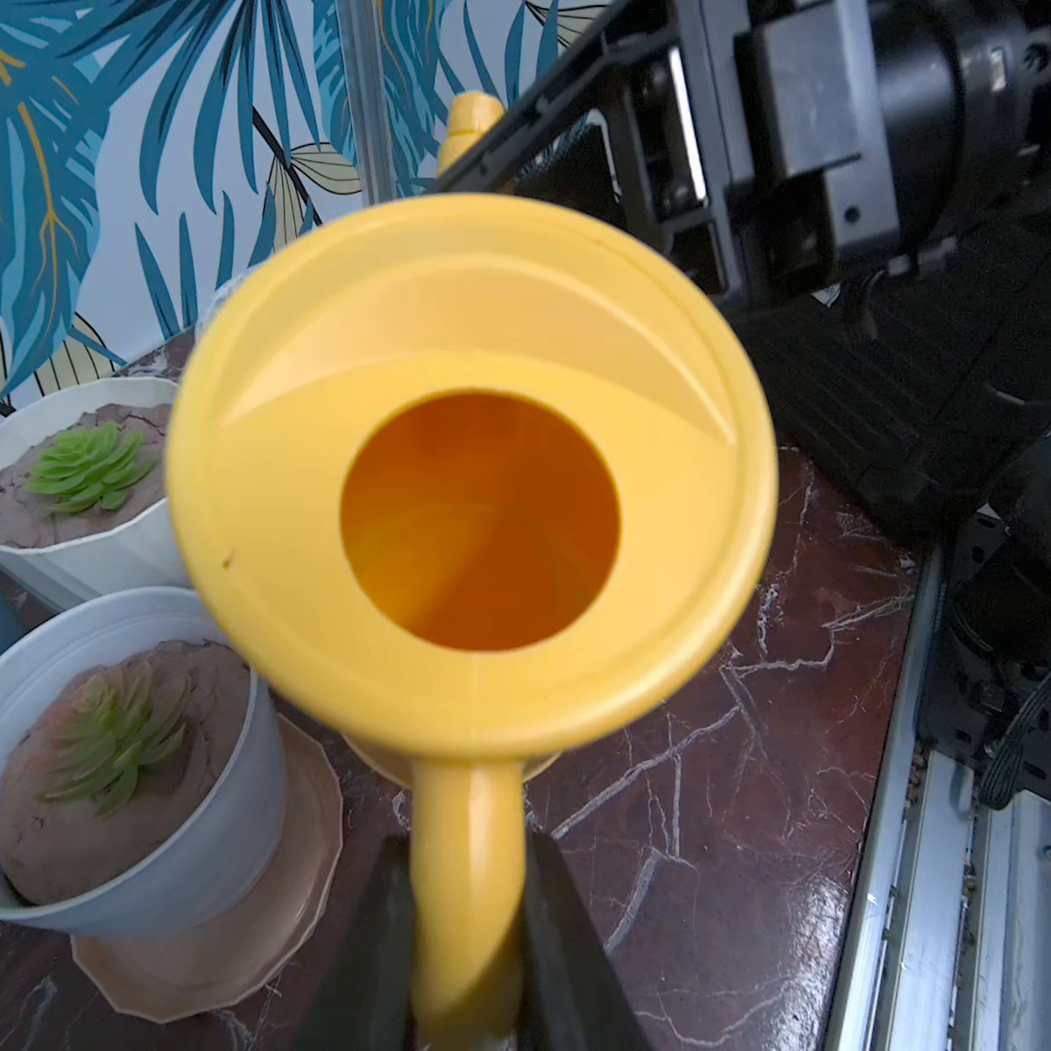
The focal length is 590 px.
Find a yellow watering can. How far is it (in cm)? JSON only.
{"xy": [456, 413], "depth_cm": 9.8}
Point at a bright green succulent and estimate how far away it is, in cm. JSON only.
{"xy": [123, 731], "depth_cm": 24.9}
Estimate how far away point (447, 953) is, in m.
0.07
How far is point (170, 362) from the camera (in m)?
0.61
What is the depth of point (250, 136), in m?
0.67
